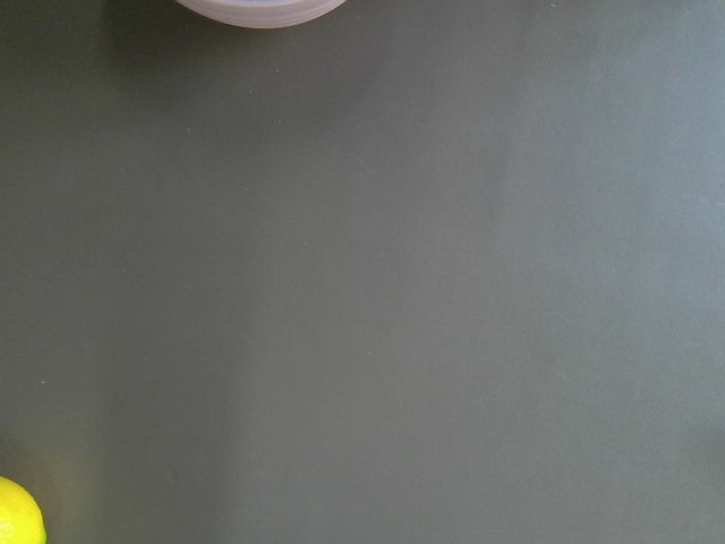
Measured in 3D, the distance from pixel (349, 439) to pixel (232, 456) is 8.3 centimetres.
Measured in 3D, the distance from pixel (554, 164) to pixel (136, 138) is 30.2 centimetres.
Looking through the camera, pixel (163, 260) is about 36.7 centimetres away.
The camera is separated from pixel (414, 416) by 38.0 centimetres.
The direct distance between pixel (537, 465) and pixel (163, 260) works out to 30.8 centimetres.
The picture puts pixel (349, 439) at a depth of 37.6 centimetres.
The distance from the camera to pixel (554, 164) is 39.0 centimetres.
